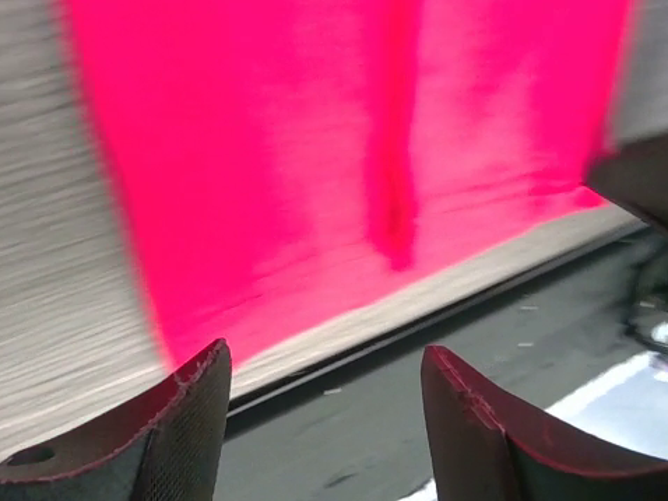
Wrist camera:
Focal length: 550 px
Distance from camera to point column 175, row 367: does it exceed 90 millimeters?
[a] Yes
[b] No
a

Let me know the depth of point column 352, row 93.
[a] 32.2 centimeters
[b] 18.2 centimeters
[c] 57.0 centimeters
b

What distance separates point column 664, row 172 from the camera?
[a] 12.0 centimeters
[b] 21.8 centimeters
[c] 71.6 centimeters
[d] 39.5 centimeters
b

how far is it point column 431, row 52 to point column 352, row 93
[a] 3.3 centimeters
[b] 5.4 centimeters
a

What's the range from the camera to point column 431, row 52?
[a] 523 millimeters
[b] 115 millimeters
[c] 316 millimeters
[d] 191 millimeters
d

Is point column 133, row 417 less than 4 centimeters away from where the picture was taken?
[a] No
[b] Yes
a

